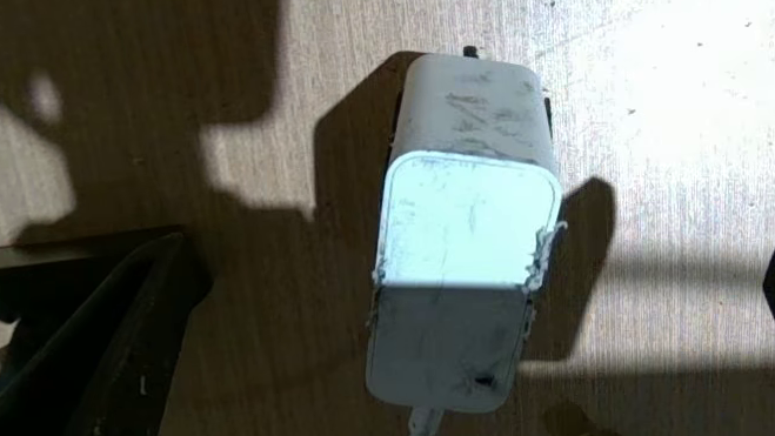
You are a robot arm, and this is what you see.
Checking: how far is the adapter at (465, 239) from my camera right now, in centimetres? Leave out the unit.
13.3
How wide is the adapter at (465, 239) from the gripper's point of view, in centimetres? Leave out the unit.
3.0
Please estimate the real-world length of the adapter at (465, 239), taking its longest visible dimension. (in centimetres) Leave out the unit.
7.4
